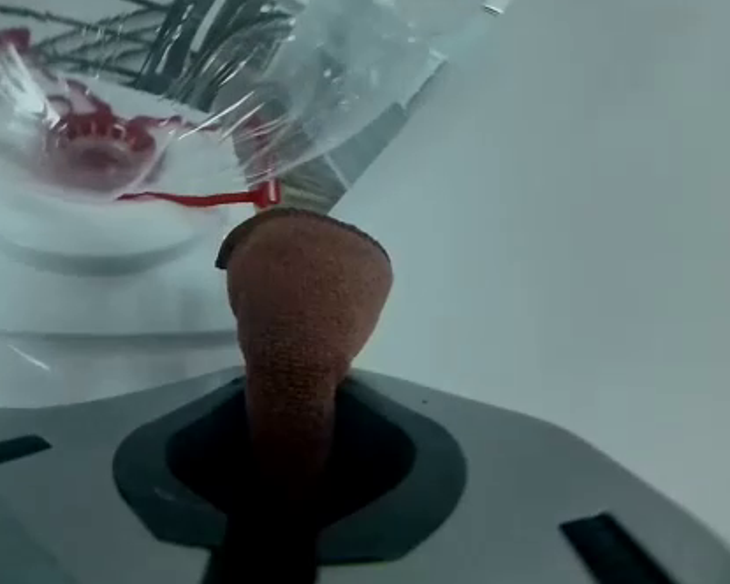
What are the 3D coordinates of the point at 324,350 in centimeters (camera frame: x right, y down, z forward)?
(-1.2, 1.8, 8.1)

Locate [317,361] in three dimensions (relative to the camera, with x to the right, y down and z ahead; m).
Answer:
(-0.014, 0.021, 0.081)

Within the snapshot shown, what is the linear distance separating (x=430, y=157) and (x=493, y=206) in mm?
93

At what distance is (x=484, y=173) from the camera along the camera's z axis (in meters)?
0.266

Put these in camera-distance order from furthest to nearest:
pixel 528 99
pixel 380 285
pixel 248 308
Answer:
pixel 528 99
pixel 380 285
pixel 248 308

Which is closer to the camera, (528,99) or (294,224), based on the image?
(294,224)

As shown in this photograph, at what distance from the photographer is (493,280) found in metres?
0.276

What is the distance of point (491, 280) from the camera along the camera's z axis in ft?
0.910

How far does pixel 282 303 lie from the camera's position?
0.076m

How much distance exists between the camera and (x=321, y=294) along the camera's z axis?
0.080m

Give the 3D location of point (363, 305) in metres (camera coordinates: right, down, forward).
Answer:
(-0.001, 0.004, 0.090)

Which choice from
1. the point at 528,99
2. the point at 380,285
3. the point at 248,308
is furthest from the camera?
the point at 528,99

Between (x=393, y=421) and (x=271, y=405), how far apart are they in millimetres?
36

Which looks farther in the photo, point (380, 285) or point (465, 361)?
point (465, 361)

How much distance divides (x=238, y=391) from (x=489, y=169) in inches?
11.79

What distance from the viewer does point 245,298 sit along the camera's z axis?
78 millimetres

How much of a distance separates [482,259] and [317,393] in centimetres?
25.0

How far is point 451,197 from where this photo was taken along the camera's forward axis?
0.949 ft

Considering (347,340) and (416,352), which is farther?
(416,352)

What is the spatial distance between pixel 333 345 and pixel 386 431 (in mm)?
30

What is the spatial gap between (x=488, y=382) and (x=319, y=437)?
0.249 meters

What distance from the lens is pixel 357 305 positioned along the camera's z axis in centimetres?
8.8

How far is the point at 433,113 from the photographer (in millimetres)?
281
